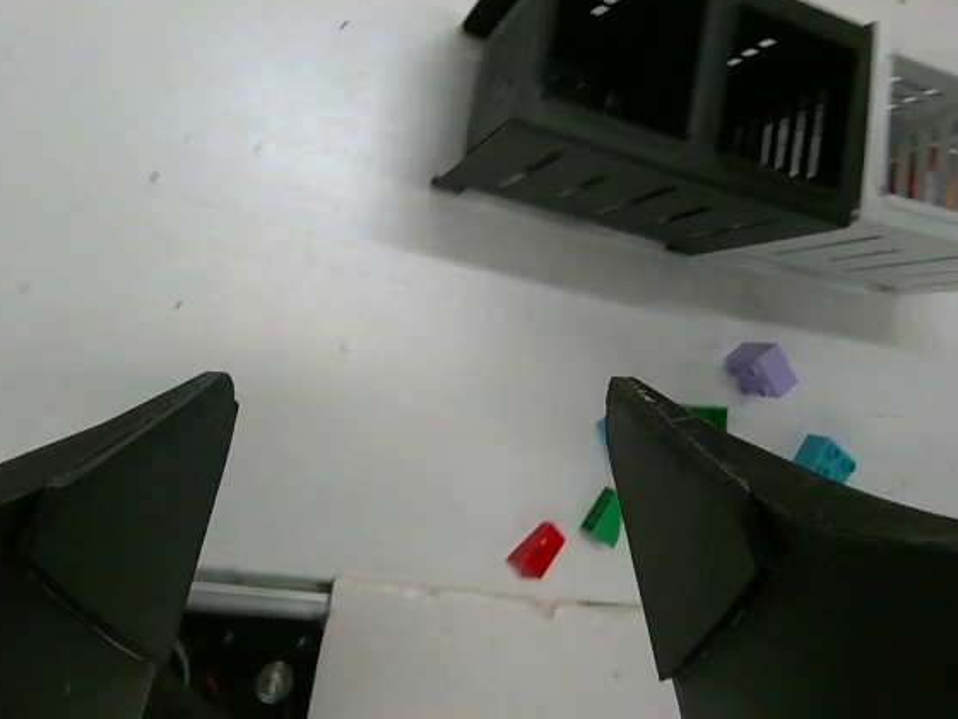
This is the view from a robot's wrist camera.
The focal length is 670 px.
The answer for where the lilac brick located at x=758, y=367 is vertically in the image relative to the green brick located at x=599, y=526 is up.
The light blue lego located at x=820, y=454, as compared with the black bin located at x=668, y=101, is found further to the right in the image.
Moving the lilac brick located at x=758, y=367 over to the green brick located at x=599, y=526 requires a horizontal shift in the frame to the left.
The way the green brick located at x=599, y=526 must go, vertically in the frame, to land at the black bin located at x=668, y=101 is up.
